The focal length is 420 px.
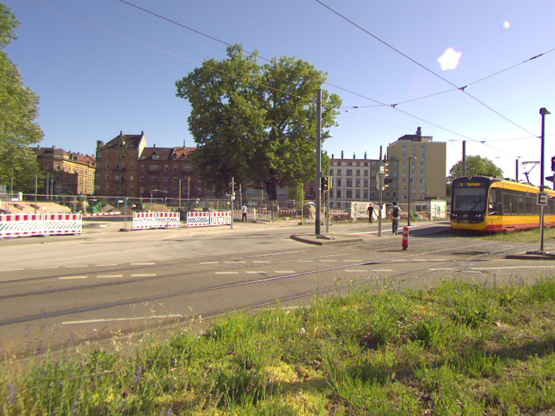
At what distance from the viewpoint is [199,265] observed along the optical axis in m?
9.72

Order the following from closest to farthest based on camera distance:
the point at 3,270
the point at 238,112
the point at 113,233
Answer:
the point at 3,270 → the point at 113,233 → the point at 238,112

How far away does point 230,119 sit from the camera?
49.1 meters

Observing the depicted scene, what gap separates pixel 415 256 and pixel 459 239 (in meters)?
8.03

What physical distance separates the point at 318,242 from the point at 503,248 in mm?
6531

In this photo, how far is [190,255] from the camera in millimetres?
11506

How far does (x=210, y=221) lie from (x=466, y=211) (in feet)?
59.4

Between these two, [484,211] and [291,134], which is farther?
[291,134]

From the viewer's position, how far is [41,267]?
30.0 feet

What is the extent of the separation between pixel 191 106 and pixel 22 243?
40614 mm

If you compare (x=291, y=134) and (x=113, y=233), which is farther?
(x=291, y=134)

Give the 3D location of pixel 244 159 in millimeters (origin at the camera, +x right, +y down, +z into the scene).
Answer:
(-4174, -5998, 52585)

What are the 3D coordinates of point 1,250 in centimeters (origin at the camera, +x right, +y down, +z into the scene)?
(-854, 128, 1262)

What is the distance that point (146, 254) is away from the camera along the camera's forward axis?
38.1 feet

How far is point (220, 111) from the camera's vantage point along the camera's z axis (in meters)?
47.9

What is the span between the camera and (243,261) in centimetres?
1053

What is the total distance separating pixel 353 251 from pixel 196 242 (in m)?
6.16

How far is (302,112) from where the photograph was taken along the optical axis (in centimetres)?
5268

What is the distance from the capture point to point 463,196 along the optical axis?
2670cm

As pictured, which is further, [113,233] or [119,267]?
[113,233]

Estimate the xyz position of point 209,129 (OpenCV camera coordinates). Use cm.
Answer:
(-880, -973, 5306)

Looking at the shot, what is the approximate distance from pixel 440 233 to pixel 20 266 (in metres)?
19.8

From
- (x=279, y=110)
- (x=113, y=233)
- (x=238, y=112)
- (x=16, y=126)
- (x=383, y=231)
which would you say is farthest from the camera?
(x=279, y=110)
